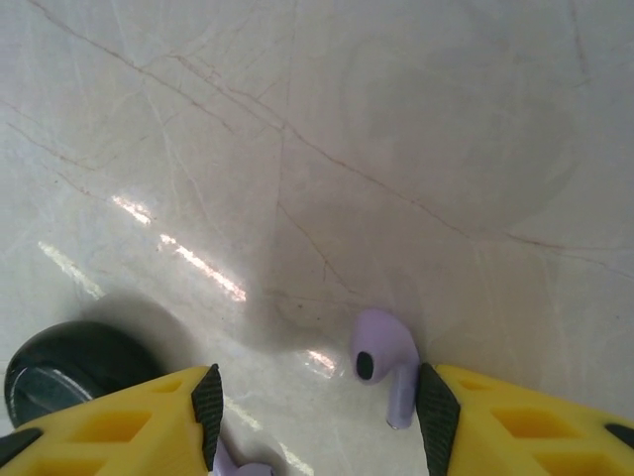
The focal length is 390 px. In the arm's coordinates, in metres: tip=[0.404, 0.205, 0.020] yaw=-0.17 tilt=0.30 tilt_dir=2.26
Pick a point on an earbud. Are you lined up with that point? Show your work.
Earbud: pixel (383, 347)
Where the gripper would land: (325, 367)
Offset right in the image ≈ 0.015 m
Offset up in the image ≈ 0.014 m
Image right, in the arm's axes = (cos(yaw), sin(yaw)) = (cos(-0.17), sin(-0.17)) = (0.986, -0.169)
Image up, in the arm's axes = (-sin(yaw), cos(yaw)) = (0.169, 0.986)
Move = offset right × image right + offset up × image up = 0.015 × (0.986, -0.169) + 0.014 × (0.169, 0.986) = (0.017, 0.011) m
Target = tip + move = (0.404, 0.205) + (0.017, 0.011) = (0.421, 0.216) m
Distance to move = √(0.017² + 0.011²) = 0.02025 m
Lined up (within 0.02 m)? 0.02025 ≥ 0.02, so no
